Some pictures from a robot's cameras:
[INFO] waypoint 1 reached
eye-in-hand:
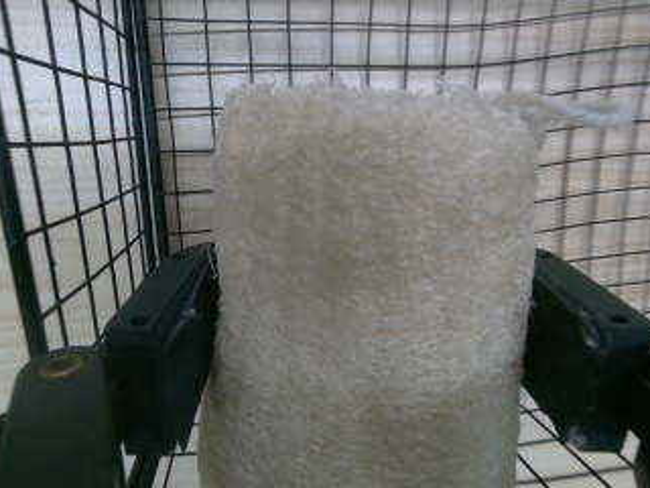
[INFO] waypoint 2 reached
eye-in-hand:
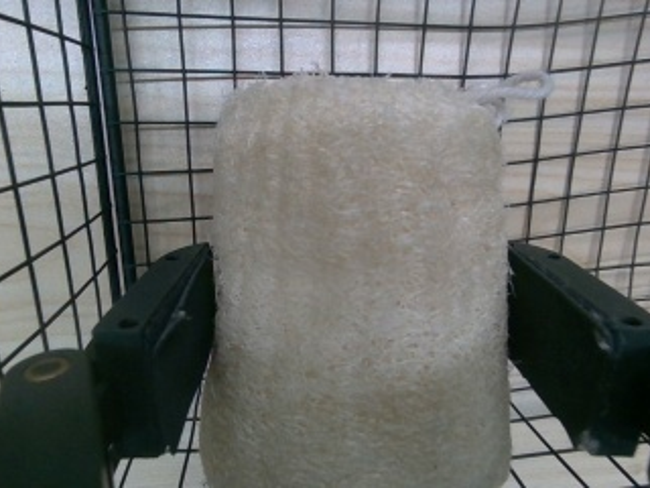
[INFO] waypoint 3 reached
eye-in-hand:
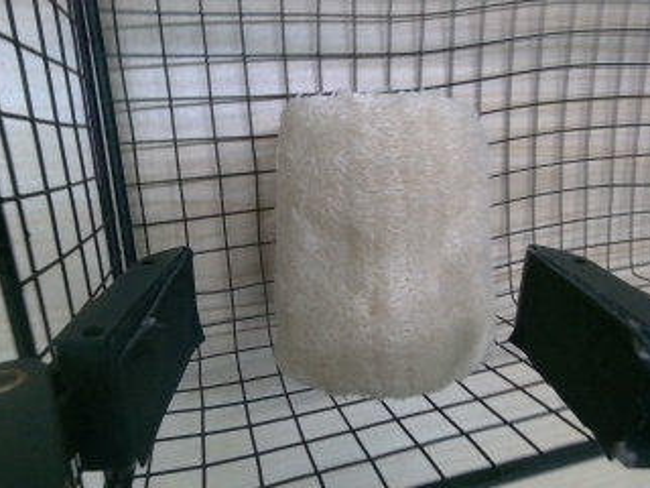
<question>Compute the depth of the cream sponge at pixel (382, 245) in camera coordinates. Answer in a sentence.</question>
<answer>It's about 10.8 cm away.</answer>
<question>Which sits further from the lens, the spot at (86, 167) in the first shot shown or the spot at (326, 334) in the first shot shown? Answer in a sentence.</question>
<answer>The spot at (86, 167) in the first shot shown sits farther back.</answer>
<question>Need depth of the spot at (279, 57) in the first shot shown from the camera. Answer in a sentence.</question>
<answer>It's roughly 14.1 cm from the lens.</answer>
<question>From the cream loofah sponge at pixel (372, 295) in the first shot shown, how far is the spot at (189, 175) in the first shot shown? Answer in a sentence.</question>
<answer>I'd say 9.5 cm.</answer>
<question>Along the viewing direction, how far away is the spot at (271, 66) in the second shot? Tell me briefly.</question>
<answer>Roughly 11.8 cm.</answer>
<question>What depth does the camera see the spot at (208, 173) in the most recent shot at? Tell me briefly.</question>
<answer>About 15.0 cm from the camera.</answer>
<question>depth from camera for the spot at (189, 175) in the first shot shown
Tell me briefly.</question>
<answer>14.5 cm.</answer>
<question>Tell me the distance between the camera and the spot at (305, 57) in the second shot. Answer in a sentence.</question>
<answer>I'd estimate 11.9 cm.</answer>
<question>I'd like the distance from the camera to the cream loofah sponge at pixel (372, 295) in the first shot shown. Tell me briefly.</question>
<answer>Around 7.2 cm.</answer>
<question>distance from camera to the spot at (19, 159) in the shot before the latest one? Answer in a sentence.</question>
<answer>The camera is 11.6 cm from the spot at (19, 159) in the shot before the latest one.</answer>
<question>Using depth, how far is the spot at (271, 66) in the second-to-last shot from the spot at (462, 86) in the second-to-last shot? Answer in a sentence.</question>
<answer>It's about 5.5 cm.</answer>
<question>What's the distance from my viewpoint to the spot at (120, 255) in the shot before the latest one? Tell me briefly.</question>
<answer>Looks like 12.4 cm.</answer>
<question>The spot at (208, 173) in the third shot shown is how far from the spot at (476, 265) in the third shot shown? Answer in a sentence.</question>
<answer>It comes to 9.1 cm.</answer>
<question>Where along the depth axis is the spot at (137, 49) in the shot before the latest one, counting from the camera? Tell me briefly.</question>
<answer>11.3 cm.</answer>
